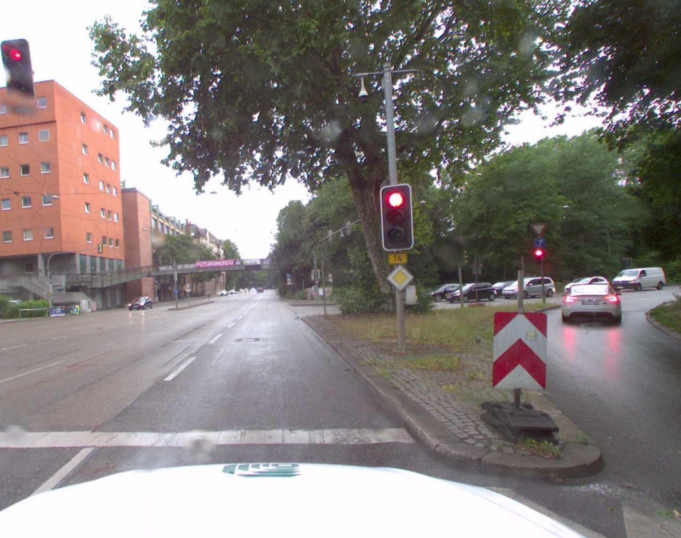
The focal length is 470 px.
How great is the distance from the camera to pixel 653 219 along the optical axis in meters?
24.3

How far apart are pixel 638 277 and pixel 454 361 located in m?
43.5

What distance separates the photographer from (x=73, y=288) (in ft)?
174

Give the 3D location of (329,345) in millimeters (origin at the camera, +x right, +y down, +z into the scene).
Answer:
(-388, 1983, 12328)

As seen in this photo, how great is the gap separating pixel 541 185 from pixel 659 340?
48482 millimetres

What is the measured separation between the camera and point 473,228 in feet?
230

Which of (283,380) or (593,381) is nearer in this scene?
(283,380)

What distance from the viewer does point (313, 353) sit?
1089 centimetres

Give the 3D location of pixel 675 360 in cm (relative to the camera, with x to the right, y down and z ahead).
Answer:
(679, 190, 1125)

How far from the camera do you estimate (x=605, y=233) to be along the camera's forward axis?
69092 mm

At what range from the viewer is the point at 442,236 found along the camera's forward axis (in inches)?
2727

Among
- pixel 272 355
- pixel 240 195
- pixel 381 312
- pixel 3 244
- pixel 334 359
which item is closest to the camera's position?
pixel 334 359

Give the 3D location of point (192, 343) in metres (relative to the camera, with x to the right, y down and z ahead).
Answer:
(-4.51, 2.19, 13.43)

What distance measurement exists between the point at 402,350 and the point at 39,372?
7547 mm

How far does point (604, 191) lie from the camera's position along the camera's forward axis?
6304 cm

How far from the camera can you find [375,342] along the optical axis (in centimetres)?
1177

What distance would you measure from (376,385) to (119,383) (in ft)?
13.6

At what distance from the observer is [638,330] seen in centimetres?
1649

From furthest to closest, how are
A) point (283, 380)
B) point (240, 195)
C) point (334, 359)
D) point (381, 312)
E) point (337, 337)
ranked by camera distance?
1. point (240, 195)
2. point (381, 312)
3. point (337, 337)
4. point (334, 359)
5. point (283, 380)

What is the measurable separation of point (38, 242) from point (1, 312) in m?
14.1

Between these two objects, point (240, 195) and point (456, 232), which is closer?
point (240, 195)

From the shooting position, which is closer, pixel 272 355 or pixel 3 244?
pixel 272 355

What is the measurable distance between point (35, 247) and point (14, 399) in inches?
2176
